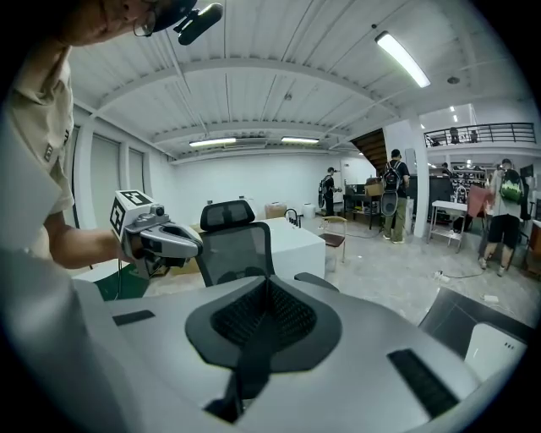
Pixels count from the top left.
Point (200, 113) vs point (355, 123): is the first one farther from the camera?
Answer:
nope
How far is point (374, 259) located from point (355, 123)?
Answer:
11.8 feet
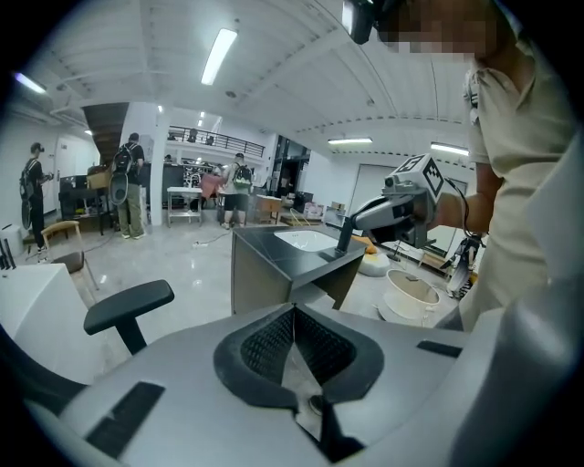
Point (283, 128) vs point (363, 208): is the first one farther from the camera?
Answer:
yep
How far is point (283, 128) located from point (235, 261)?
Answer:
13.2 feet
